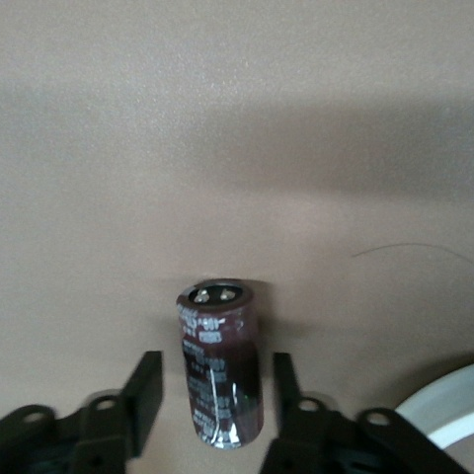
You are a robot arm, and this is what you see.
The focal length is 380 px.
Question: In the gripper's own coordinates, how far up or down is the capacitor from its approach axis in inches?
Answer: up: 0.7

Question: If I wanted my jaws lined up with the capacitor, how far would I slide sideways in inches?
Answer: right: 0.1

